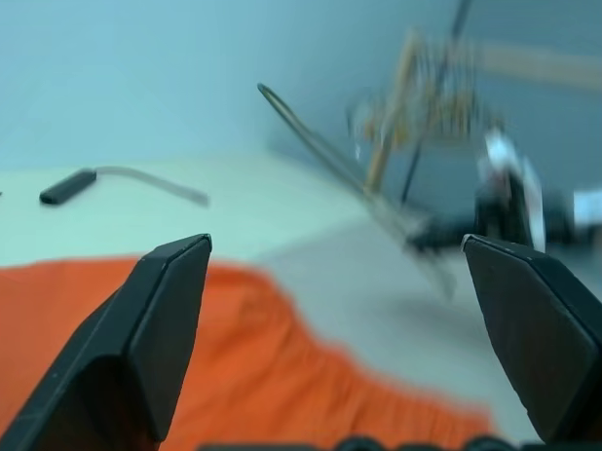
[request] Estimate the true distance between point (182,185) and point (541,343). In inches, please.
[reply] Close to 24.1 inches.
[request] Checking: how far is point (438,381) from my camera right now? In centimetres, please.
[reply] 32.0 centimetres from the camera.
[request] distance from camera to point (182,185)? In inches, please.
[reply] 24.8 inches or so.
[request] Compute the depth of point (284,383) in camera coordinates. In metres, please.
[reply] Point (284,383) sits about 0.267 metres away.
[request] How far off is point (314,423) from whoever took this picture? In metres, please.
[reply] The depth is 0.247 metres.
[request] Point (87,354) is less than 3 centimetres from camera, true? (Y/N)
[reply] N
